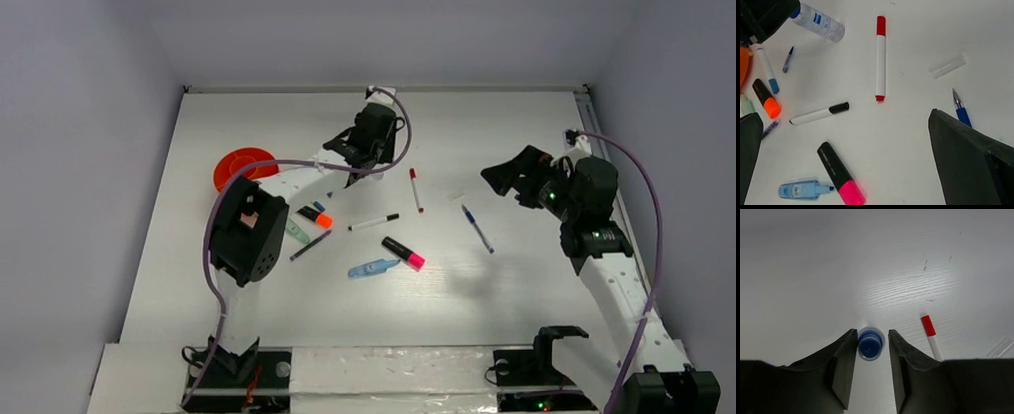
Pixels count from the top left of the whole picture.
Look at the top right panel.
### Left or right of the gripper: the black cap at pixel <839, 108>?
Left

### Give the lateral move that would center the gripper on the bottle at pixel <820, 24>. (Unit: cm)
Left by 4.3 centimetres

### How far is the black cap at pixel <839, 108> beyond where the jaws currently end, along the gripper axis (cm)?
15.9 centimetres

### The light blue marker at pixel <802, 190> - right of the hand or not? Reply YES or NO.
NO

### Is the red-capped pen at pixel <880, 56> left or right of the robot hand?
Right

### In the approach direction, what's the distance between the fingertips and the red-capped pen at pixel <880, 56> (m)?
0.202 metres

